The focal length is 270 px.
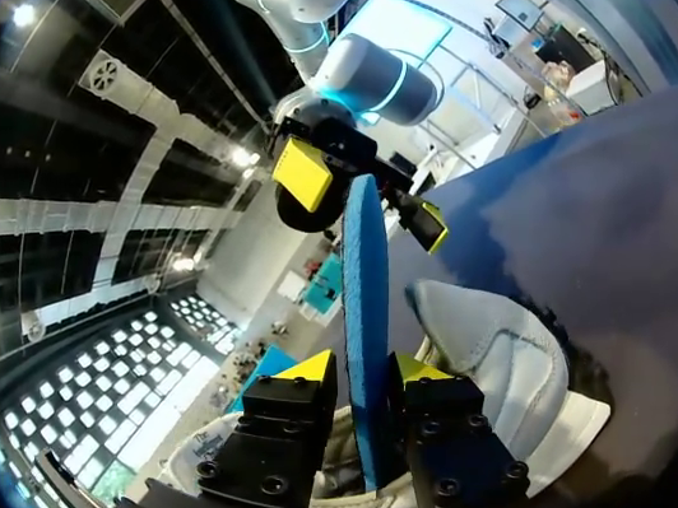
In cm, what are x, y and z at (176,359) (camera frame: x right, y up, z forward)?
(-464.7, -295.9, 619.4)

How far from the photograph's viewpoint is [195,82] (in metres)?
3.96

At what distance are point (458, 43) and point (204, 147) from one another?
5629 millimetres

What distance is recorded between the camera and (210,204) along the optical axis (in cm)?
695.6

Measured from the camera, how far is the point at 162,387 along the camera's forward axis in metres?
5.38

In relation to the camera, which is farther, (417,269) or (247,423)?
(417,269)

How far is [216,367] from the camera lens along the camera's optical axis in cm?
680.3

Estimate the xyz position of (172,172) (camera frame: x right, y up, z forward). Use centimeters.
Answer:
(-382.6, 180.7, 509.5)

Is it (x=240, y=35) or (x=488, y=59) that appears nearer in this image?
(x=488, y=59)

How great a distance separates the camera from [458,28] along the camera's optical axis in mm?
1952

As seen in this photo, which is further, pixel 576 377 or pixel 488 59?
pixel 488 59

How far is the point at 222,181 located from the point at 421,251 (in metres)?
7.55

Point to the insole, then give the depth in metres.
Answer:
[366, 318], 0.084 metres

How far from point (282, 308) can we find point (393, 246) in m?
6.83

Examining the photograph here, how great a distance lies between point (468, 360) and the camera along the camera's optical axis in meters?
0.08

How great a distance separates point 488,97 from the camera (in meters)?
2.46

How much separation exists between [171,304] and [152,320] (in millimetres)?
848

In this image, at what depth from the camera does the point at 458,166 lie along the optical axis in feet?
10.28
